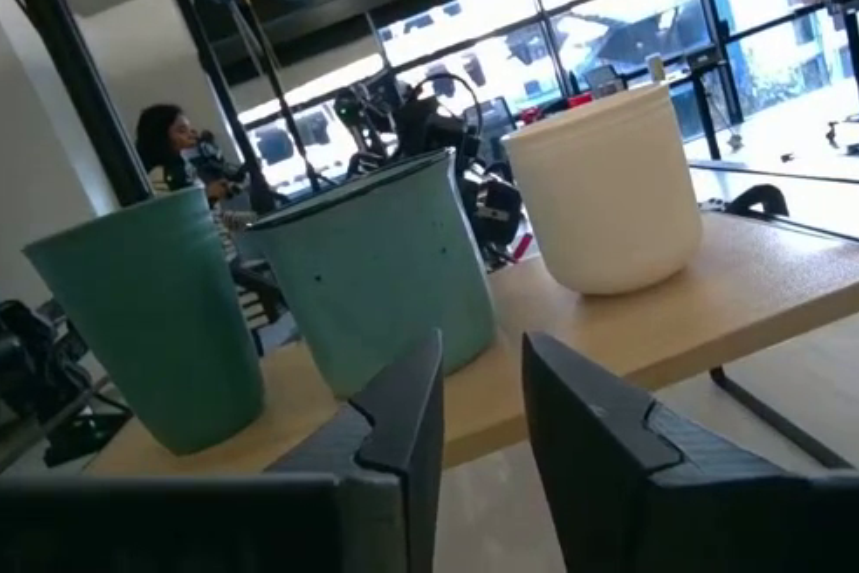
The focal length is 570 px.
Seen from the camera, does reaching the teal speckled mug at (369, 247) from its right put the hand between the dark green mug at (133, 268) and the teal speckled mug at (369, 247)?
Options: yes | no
no
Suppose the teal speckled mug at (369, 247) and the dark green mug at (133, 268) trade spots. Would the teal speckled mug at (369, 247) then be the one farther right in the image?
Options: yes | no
no
